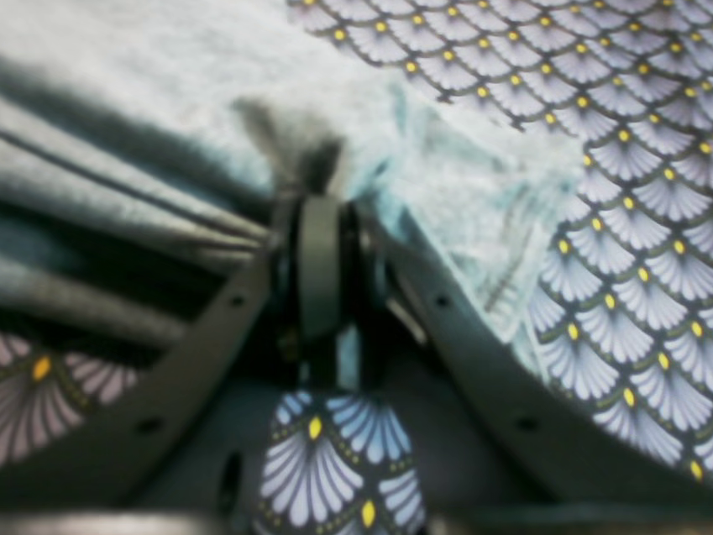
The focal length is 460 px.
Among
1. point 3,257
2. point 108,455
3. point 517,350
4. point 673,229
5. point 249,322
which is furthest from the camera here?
point 673,229

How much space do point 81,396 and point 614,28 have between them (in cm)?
33.7

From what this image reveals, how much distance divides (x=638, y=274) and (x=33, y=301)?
0.23m

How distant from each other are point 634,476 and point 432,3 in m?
0.26

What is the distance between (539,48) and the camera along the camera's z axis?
0.26 meters

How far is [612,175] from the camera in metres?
0.23

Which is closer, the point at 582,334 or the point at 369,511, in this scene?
the point at 369,511

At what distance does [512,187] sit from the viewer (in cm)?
18.6

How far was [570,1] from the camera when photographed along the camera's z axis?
29.0cm

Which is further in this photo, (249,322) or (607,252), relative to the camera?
(607,252)

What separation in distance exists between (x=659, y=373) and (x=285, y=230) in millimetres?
164

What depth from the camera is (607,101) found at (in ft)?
0.82

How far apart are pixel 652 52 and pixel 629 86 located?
0.138ft

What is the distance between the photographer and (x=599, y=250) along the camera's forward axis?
0.20 m

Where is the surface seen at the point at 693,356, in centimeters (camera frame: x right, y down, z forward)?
(13.7, 3.6, 19.0)

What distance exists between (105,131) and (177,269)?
0.04 meters

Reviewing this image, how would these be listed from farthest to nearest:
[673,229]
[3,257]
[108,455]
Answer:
[673,229]
[3,257]
[108,455]

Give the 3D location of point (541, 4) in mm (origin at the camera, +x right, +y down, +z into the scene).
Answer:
(111, -159, 280)

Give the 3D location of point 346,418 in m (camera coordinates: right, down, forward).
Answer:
(-0.003, 0.046, 0.141)

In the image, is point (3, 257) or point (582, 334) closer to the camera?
point (3, 257)

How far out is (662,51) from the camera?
0.28m

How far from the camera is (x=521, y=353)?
0.557 feet

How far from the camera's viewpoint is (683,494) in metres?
0.05
